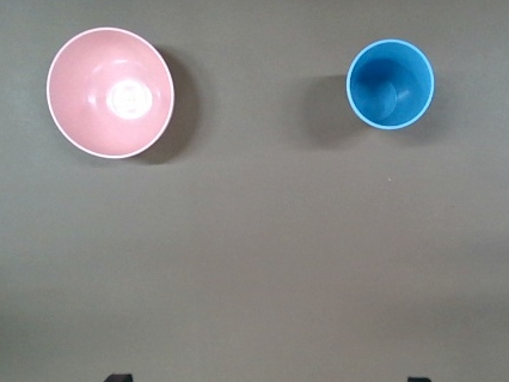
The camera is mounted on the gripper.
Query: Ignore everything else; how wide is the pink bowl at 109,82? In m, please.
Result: 0.132 meters
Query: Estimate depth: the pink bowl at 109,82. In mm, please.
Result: 526 millimeters
